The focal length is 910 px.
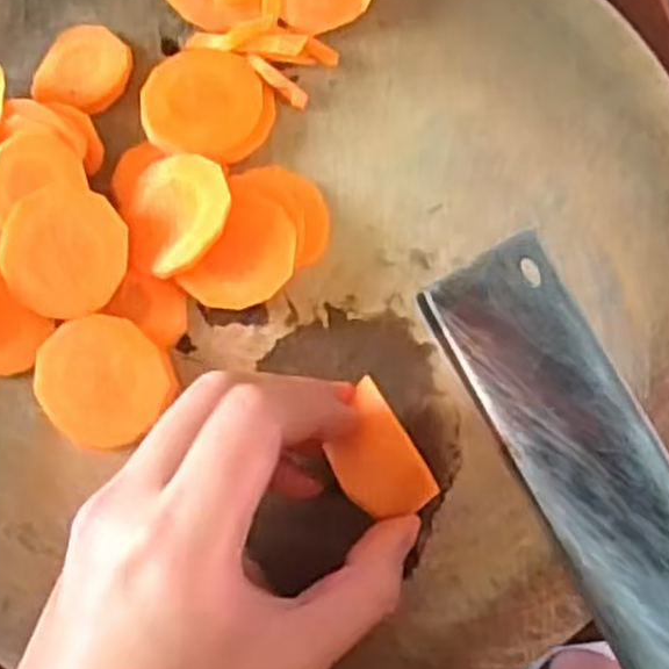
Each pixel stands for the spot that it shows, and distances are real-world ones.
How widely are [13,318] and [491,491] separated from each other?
187mm

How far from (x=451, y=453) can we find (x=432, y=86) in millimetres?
152

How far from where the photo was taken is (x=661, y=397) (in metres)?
0.34

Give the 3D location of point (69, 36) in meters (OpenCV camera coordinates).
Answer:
(-0.109, -0.123, 0.378)

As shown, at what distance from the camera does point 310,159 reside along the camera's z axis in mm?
367

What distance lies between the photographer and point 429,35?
0.38 metres

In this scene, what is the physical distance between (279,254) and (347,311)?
0.04m

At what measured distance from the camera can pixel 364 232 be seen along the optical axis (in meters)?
0.36

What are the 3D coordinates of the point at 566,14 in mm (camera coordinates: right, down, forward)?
(98, -135, 377)

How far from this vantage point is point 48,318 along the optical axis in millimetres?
343

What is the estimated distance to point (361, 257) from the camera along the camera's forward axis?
14.03 inches

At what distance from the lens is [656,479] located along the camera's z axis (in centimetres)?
22.7

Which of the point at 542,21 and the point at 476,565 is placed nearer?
the point at 476,565

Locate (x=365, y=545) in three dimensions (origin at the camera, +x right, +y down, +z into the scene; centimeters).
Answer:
(1.0, 6.7, 29.2)

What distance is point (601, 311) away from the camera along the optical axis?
343 millimetres

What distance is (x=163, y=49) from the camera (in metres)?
0.38

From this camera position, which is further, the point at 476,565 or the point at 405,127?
the point at 405,127

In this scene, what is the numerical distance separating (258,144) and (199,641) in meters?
0.20

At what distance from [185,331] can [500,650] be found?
0.533ft

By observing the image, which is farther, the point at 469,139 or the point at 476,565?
the point at 469,139

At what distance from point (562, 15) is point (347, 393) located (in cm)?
19.2
